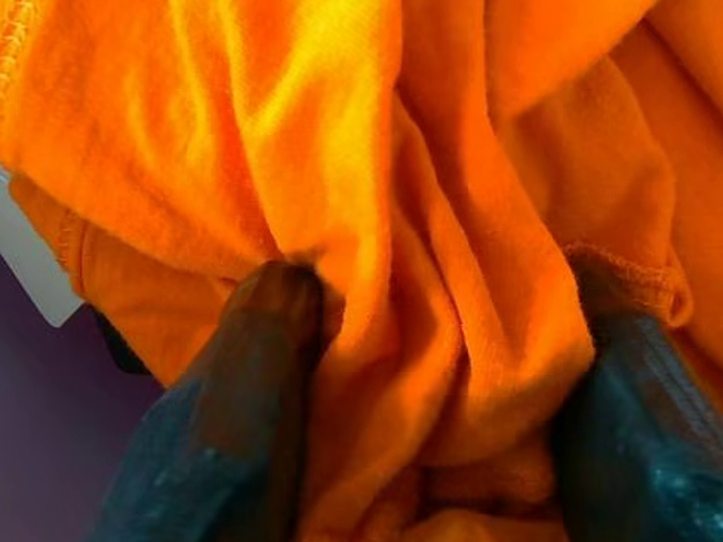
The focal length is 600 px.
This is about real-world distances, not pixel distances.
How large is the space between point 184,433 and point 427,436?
2.9cm

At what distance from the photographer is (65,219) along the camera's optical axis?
0.334 feet

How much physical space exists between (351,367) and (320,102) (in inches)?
1.33

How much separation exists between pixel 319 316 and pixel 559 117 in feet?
0.14

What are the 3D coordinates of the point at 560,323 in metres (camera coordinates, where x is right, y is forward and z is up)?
(0.023, 0.069, -0.006)

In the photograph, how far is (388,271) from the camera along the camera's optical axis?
0.07m

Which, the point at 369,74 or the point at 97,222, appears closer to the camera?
the point at 369,74

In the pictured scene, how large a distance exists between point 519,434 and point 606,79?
52 mm

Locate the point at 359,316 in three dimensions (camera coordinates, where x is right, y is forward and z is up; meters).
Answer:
(0.000, 0.075, -0.005)

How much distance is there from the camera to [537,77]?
0.08 meters

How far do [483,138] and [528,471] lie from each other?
44 mm

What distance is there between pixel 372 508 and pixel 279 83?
0.184 ft

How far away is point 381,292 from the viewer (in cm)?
7.3

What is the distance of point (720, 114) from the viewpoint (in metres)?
0.09

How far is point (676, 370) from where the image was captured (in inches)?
2.53

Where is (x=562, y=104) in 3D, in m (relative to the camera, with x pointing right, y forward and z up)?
(0.028, 0.084, 0.024)

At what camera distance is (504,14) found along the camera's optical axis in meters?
0.08

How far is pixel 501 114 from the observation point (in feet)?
0.26

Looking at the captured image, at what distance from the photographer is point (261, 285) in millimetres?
82
